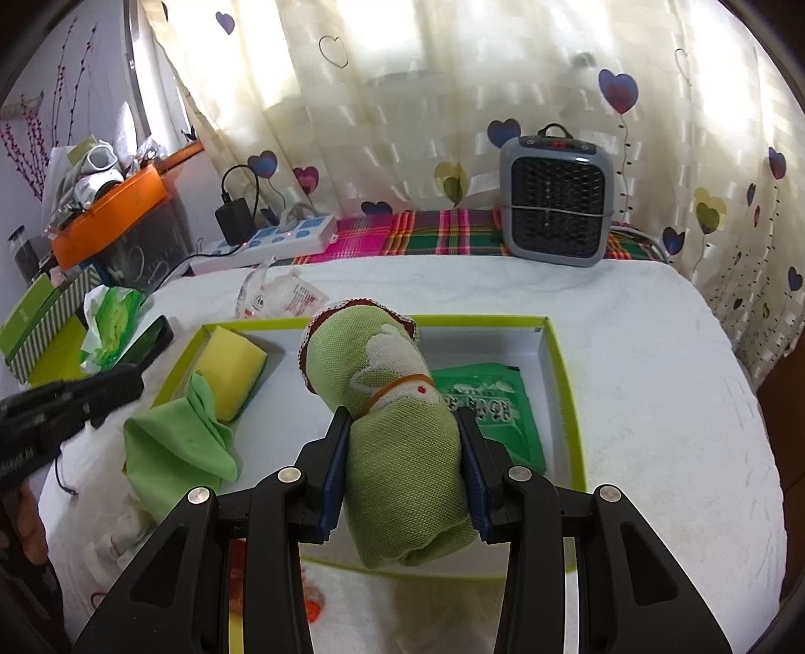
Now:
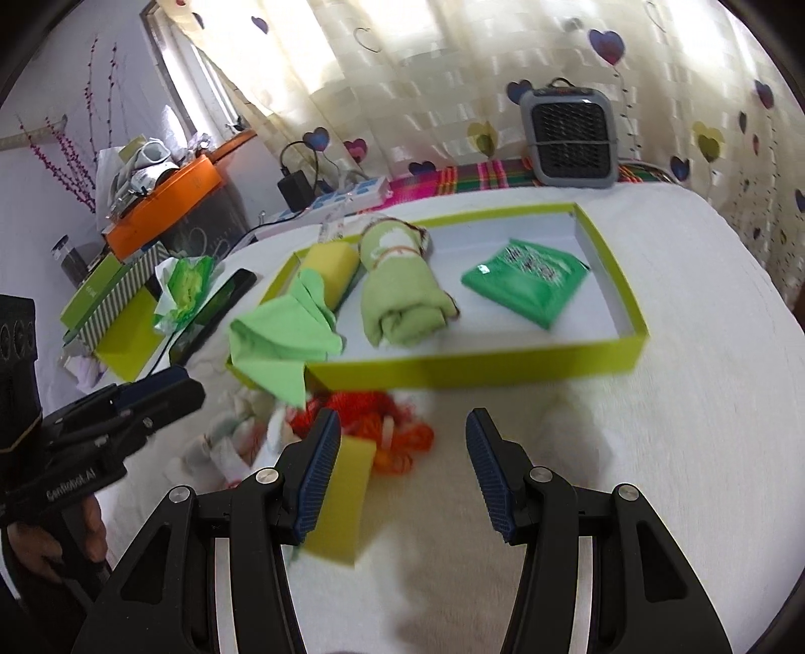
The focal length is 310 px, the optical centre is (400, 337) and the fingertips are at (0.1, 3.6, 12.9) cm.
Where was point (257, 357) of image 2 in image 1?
[152, 468]
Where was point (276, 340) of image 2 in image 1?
[171, 449]
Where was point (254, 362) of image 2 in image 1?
[147, 476]
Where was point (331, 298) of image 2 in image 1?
[226, 409]
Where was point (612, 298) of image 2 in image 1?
[560, 457]
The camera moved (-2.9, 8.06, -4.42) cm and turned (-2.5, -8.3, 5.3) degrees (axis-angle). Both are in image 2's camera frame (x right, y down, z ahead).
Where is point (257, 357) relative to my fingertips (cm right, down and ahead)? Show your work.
Same point in image 1: (152, 468)
Lens distortion: too large to triangulate
Depth by eye ~ 21.5 cm
Right of the camera ~ -10.7 cm
Down from the camera ~ 1.5 cm
Offset = (right, down, depth) - fingertips = (-10.7, 1.5, 21.5) - (0.1, 3.6, 12.9) = (-10.8, -2.1, 8.6) cm
Would the fingertips close on that exact spot? no
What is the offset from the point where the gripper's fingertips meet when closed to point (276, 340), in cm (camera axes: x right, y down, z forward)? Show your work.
Same point in image 1: (171, 449)
Lens distortion: too large to triangulate
Depth by eye ~ 22.2 cm
Right of the camera ~ -9.4 cm
Down from the camera ~ 0.3 cm
Offset = (right, down, depth) - fingertips = (-9.4, 0.3, 22.2) - (0.1, 3.6, 12.9) = (-9.5, -3.3, 9.3) cm
Would the fingertips close on that exact spot? no
